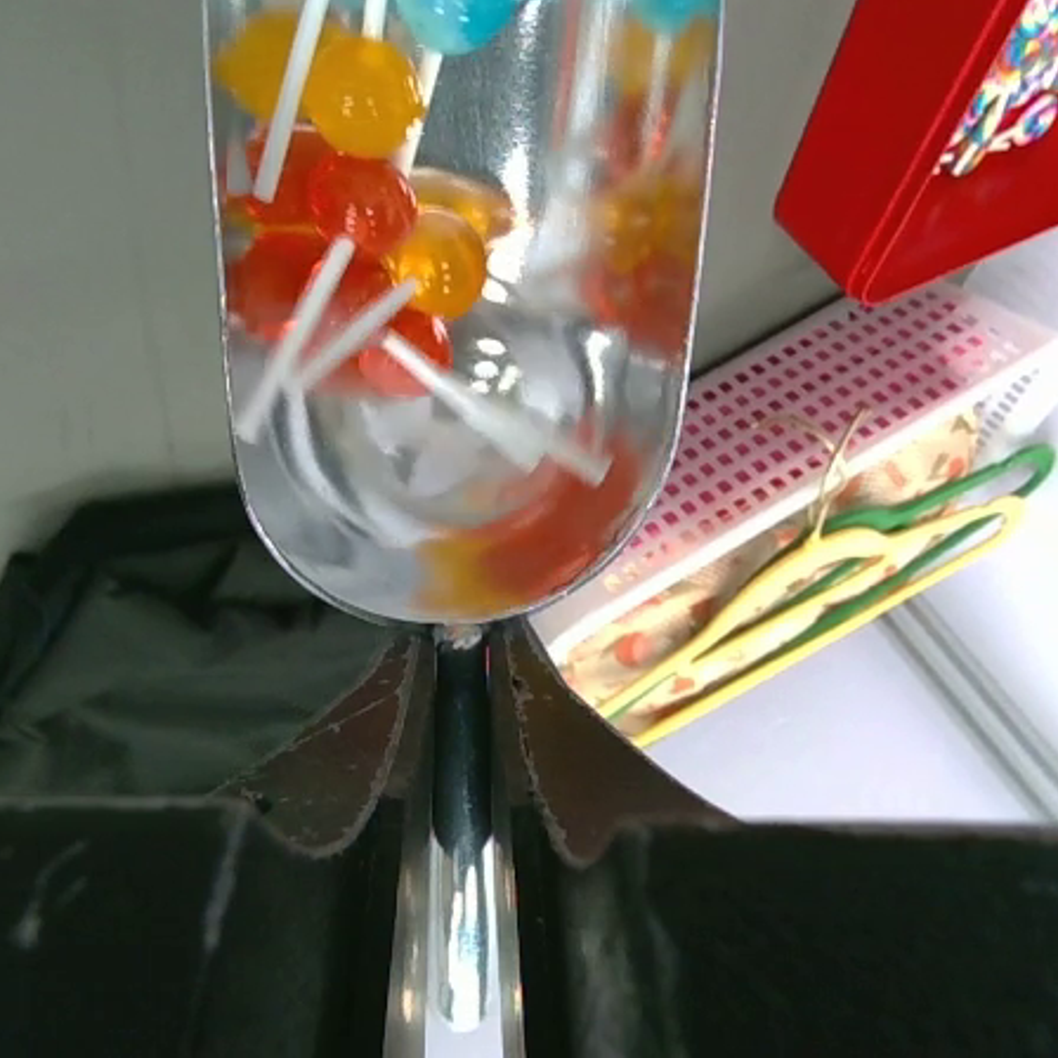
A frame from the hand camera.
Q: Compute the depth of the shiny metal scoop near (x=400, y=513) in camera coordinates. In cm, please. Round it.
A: 12
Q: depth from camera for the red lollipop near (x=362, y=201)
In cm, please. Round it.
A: 11
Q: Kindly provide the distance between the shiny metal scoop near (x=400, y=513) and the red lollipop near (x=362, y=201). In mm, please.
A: 38
